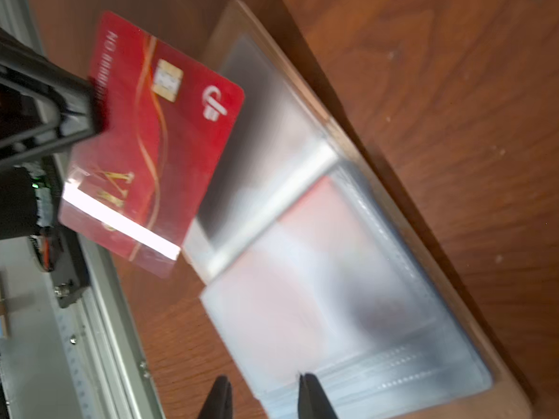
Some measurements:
Input: Would it be wrong to say the gripper is to the left of the glossy red VIP card seen at x=153, y=140 in the wrist camera image?
Output: Yes.
Input: Which word, right or left, makes 'the glossy red VIP card seen at x=153, y=140 is not to the ___ of the gripper' false from the camera's view?
Output: Left.
Input: To tow the open tan card holder seen at x=510, y=409 further from the centre of the photo, which side of it should the rope be tied to, left or right?
Output: Right.
